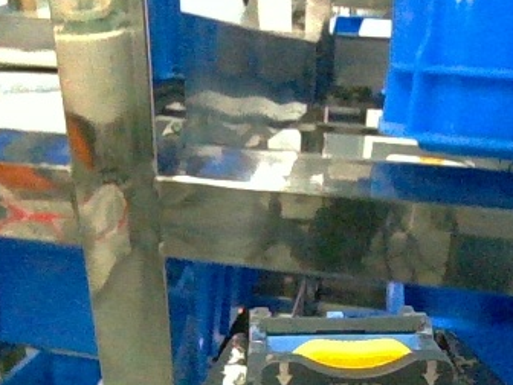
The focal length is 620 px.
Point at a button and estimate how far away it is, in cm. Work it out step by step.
Pixel: (332, 353)
Edge pixels: (300, 355), (409, 352)
Size in the image = √((409 − 300)² + (355 − 352)²) = 109 px
Real size ≈ 1.5 cm
Depth = focal length × real size ÷ size in the image = 620 × 1.5 ÷ 109 = 8.5 cm
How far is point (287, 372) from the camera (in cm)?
8.1
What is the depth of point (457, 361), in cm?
8.3
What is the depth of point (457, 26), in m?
0.199
